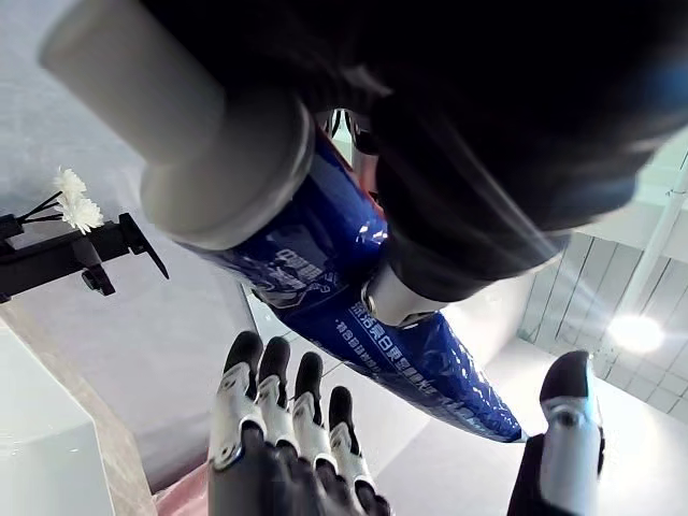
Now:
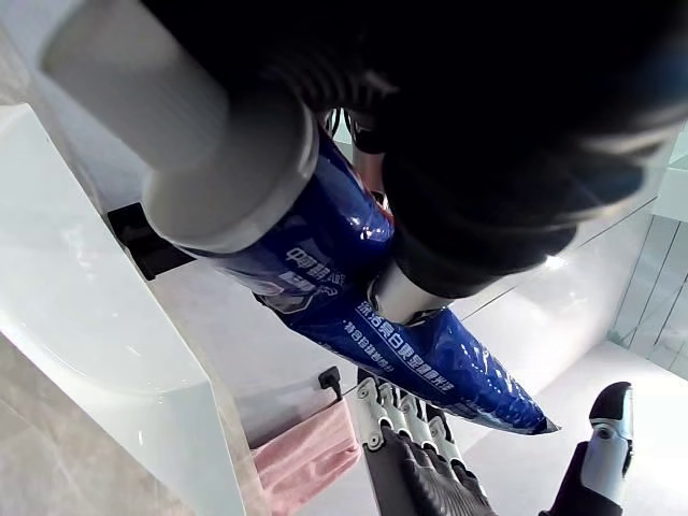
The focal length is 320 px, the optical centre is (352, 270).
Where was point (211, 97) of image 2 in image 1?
on the gripper
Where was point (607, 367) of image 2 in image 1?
[519, 362]
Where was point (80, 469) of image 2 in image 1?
out of view
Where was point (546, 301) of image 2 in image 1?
[466, 304]
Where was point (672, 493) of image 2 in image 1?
hidden
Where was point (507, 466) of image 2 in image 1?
[436, 465]
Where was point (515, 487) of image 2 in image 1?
[443, 486]
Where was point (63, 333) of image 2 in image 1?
out of view
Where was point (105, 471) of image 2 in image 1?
out of view
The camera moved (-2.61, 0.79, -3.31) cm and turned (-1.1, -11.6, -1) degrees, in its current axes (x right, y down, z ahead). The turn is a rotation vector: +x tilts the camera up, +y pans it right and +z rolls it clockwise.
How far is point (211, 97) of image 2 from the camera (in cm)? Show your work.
In image 1: it moves with the camera, so can't triangulate
Depth ≈ 5.6 cm
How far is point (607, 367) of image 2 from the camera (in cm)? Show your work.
In image 1: (519, 362)
Lens distortion: small
Corrected for the turn = (519, 362) rotated by (1.1, 11.6, 1) degrees = (609, 372)
Disparity in y = 372 - 367 = 5 px, too small to triangulate
Depth ≈ 163.9 cm
